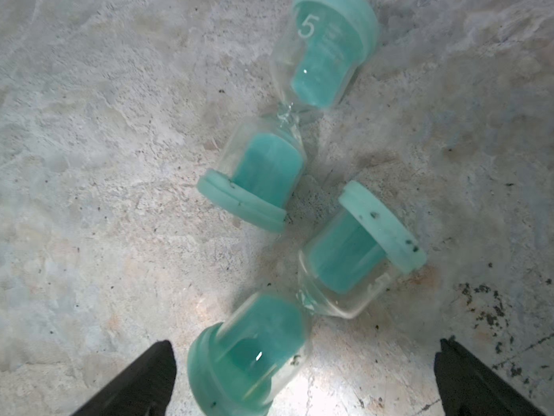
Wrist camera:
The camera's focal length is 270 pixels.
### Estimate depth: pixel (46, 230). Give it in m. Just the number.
0.187

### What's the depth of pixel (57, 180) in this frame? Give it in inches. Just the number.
7.4

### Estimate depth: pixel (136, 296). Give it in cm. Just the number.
16.5

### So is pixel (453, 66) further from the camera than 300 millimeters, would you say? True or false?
False.

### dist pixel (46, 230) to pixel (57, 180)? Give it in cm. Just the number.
3.1

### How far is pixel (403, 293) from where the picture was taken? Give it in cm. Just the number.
12.5

